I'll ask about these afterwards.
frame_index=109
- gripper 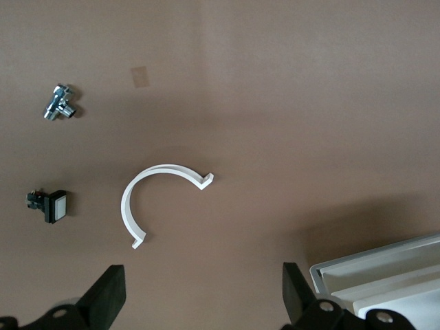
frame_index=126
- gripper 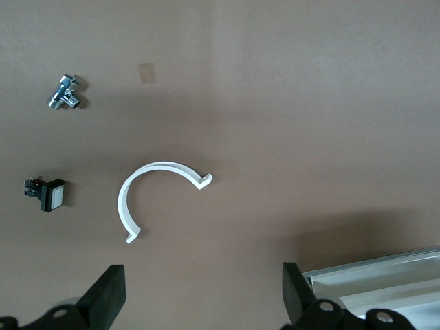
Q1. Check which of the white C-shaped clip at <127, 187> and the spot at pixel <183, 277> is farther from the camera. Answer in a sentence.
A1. The spot at pixel <183, 277> lies farther out.

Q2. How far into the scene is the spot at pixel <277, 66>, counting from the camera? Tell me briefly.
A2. Roughly 40.3 cm.

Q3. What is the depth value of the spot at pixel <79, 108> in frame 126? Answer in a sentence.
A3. It's 42.7 cm away.

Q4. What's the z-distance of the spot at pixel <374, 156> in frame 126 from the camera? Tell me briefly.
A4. Approximately 44.8 cm.

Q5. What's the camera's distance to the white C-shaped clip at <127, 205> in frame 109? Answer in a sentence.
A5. It's 46.8 cm away.

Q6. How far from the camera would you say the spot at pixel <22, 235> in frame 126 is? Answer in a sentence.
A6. The depth is 50.5 cm.

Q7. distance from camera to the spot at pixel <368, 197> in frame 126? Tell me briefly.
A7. Maybe 47.3 cm.

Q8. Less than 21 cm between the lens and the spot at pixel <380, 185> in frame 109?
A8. no

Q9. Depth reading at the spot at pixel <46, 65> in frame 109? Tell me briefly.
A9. Close to 39.9 cm.

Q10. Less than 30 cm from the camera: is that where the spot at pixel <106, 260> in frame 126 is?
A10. no

